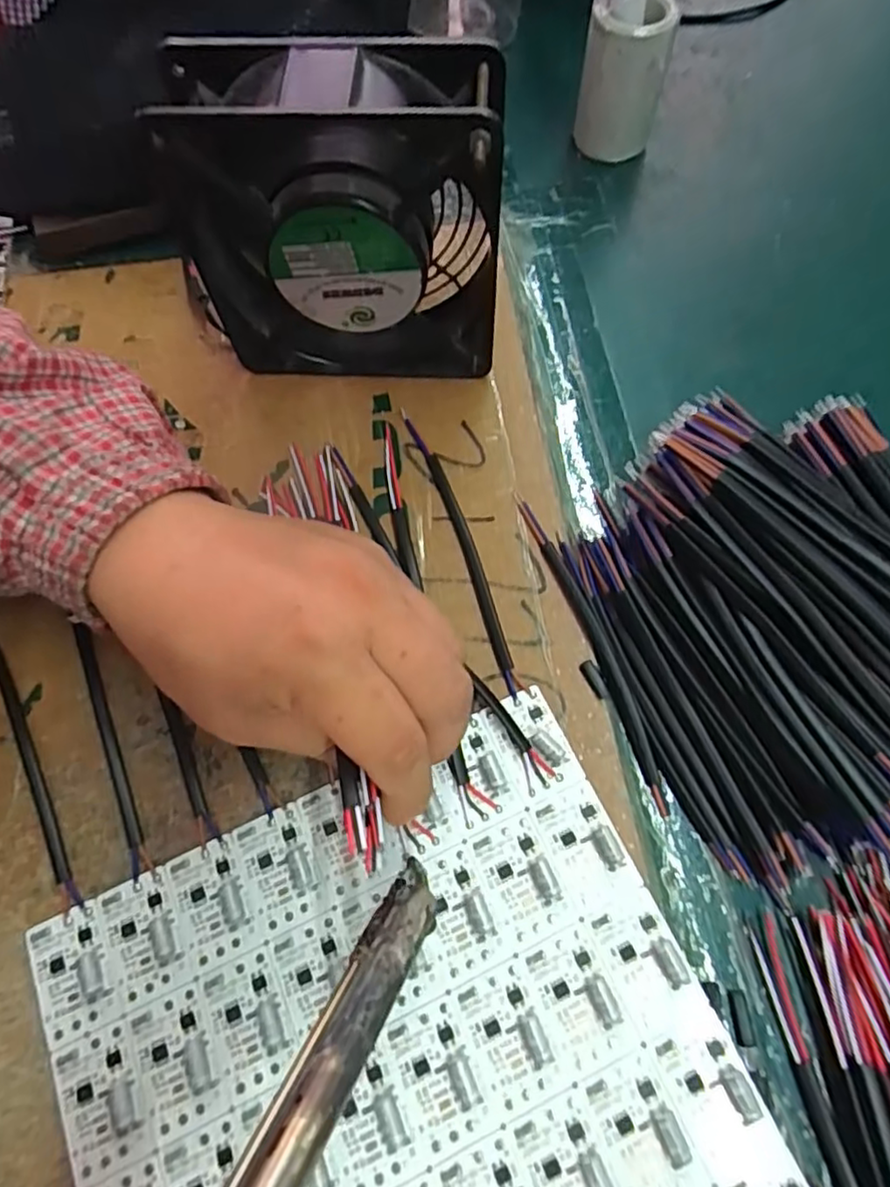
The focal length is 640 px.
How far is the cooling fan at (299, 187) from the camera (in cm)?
26.0
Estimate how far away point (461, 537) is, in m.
0.275
